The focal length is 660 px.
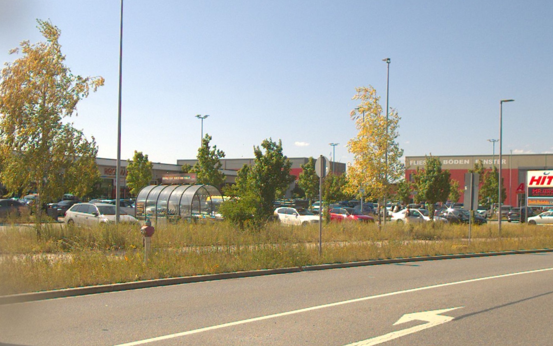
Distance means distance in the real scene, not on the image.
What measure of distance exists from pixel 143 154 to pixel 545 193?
32825 mm

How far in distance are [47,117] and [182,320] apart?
12.0m

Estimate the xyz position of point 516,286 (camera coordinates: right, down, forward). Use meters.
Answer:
(4.40, 1.99, 12.44)

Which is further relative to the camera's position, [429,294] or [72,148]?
[72,148]

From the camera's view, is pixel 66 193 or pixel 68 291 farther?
pixel 66 193

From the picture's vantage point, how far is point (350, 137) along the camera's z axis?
33276 millimetres

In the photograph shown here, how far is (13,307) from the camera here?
30.1 feet

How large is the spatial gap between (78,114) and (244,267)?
896cm

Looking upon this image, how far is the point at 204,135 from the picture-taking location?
2037 inches

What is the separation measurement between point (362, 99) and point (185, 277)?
22.4m

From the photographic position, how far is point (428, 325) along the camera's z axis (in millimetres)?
8192

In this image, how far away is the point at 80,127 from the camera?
1955 centimetres

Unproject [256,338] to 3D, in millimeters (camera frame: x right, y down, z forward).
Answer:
(-218, 1748, 7318)

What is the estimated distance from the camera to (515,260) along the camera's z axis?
19415mm

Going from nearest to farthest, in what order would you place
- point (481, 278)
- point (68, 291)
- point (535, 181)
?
1. point (68, 291)
2. point (481, 278)
3. point (535, 181)

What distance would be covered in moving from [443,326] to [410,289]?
3585 millimetres

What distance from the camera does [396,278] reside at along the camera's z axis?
45.0ft

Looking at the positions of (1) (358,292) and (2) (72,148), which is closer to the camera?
(1) (358,292)

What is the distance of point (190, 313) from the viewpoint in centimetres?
896

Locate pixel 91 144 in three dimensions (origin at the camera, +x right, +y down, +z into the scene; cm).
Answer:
(-555, -81, 1974)

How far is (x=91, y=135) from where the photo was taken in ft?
64.2

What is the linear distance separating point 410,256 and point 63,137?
10.9m

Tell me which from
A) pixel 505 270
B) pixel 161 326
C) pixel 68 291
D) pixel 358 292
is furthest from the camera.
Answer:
pixel 505 270
